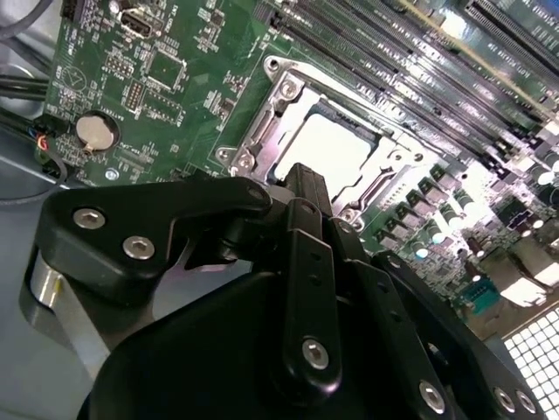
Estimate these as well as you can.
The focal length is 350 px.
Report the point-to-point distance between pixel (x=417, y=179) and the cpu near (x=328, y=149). About 0.06 m.
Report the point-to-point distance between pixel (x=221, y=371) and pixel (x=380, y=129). About 0.15 m.
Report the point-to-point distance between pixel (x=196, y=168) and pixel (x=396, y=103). About 0.12 m.
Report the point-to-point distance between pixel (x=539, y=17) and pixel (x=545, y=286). About 0.15 m.
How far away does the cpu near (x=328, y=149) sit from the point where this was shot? About 0.19 m.
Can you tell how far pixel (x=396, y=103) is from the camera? About 0.18 m.
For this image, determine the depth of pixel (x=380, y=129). About 0.18 m.
